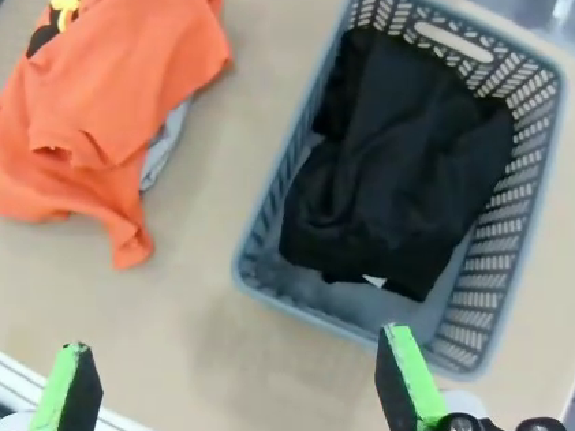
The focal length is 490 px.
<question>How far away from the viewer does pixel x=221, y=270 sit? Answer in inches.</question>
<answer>19.6 in</answer>
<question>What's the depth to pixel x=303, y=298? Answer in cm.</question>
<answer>49.2 cm</answer>
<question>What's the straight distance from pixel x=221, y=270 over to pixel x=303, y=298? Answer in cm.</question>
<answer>8.7 cm</answer>
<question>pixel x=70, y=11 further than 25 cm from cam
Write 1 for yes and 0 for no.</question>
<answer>1</answer>
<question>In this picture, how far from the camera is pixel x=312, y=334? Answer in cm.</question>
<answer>49.0 cm</answer>
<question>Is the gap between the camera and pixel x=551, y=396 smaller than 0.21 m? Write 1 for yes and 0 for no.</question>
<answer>0</answer>
